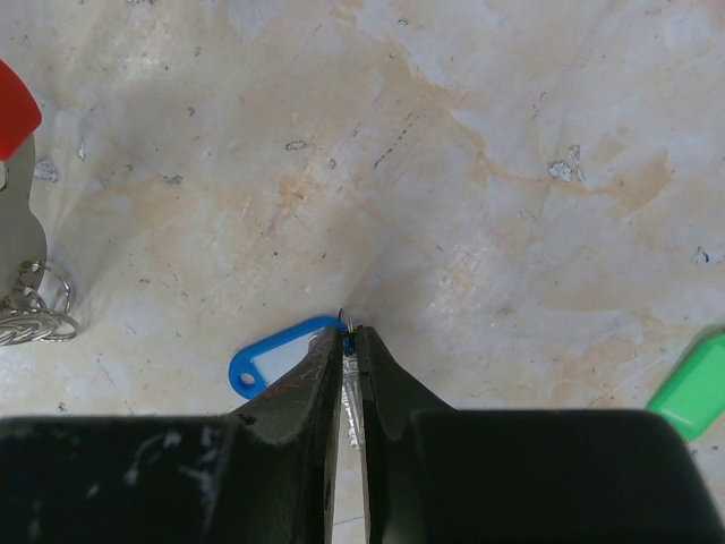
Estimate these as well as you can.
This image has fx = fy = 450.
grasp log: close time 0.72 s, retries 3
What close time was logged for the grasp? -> 0.72 s
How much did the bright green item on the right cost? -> Can't tell from the photo.
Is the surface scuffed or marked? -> Yes, it has marks and stains.
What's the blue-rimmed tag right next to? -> It's next to the tips of the black gripper fingers.
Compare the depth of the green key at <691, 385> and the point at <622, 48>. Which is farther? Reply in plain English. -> Between the green key at <691, 385> and the point at <622, 48>, the more distant from the lens is the green key at <691, 385>.
